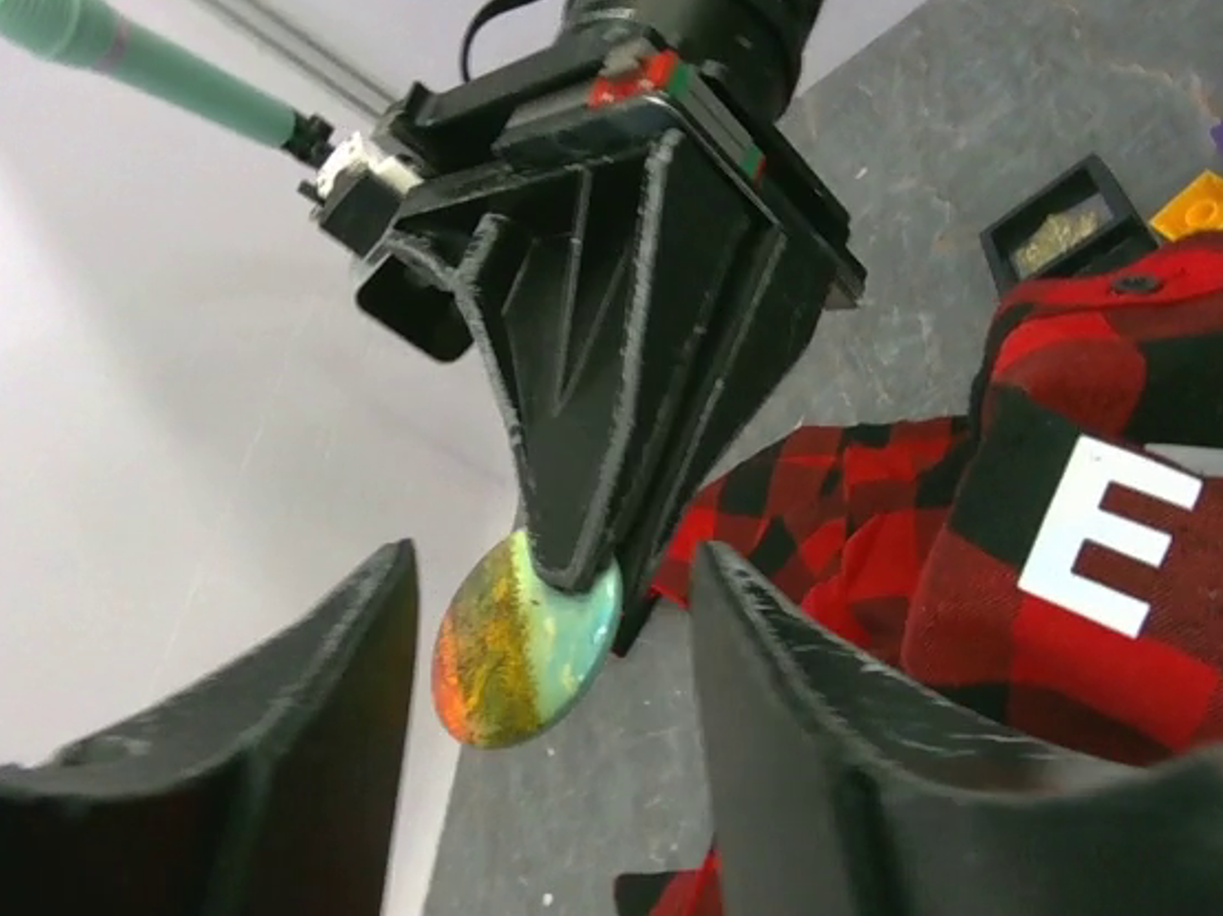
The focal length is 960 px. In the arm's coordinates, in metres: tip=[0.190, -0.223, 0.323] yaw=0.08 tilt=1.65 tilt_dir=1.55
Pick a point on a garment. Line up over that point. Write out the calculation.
Garment: at (1162, 555)
Spot straight below the gripper: (617, 594)
Offset right in the image ≈ 0.047 m
Offset up in the image ≈ 0.030 m
Image right, in the arm's axes = (cos(yaw), sin(yaw)) = (cos(0.08), sin(0.08)) = (0.997, 0.080)
Image up, in the arm's axes = (-sin(yaw), cos(yaw)) = (-0.080, 0.997)
Move = offset right * image right + offset up * image up = 0.047 * (0.997, 0.080) + 0.030 * (-0.080, 0.997) = (0.044, 0.034) m
Target = tip + move = (0.190, -0.223) + (0.044, 0.034) = (0.234, -0.189) m
Length of the move = sqrt(0.044^2 + 0.034^2) = 0.056 m
Lined up before the move (within 0.02 m)? 0.056 >= 0.02, so no
